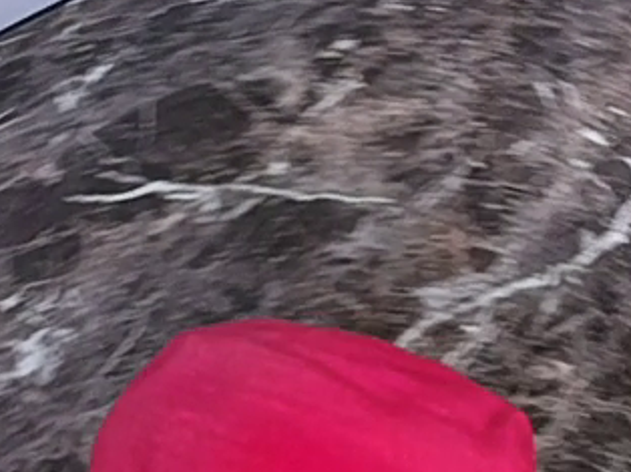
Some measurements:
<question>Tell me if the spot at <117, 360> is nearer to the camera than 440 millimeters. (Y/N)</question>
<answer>Y.</answer>
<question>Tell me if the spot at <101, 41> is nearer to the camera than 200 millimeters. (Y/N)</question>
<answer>N.</answer>
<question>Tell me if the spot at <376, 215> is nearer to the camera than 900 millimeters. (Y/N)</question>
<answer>Y.</answer>
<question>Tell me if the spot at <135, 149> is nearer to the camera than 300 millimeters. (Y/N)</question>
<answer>N.</answer>
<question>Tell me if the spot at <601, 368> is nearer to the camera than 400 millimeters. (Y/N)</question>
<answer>Y.</answer>
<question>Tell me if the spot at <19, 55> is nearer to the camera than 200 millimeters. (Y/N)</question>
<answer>N.</answer>
